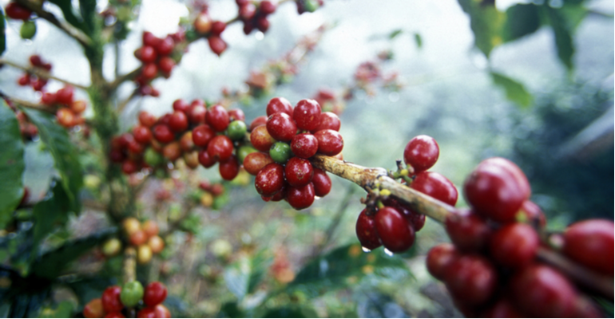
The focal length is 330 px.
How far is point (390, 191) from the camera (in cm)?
10.0
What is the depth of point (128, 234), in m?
0.22
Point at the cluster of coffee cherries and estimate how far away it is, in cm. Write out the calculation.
Location: (183, 139)
Opposite edges: (111, 147), (245, 132)
Size in the image = √((245 - 111)² + (147 - 132)²) = 135 px
Actual size ≈ 6.9 cm
Depth = focal length × actual size / size in the image = 330 × 6.9 / 135 = 16.9 cm
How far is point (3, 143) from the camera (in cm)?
13.4
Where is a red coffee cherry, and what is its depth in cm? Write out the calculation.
Location: (497, 189)
Opposite edges: (472, 172), (521, 205)
Size in the image = √((521 - 472)² + (205 - 172)²) = 59 px
Actual size ≈ 1.5 cm
Depth = focal length × actual size / size in the image = 330 × 1.5 / 59 = 8.4 cm
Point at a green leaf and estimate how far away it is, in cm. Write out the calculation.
Location: (346, 269)
Opposite edges: (288, 284), (400, 258)
Size in the image = √((400 - 288)² + (284 - 258)²) = 115 px
Actual size ≈ 7.9 cm
Depth = focal length × actual size / size in the image = 330 × 7.9 / 115 = 22.7 cm
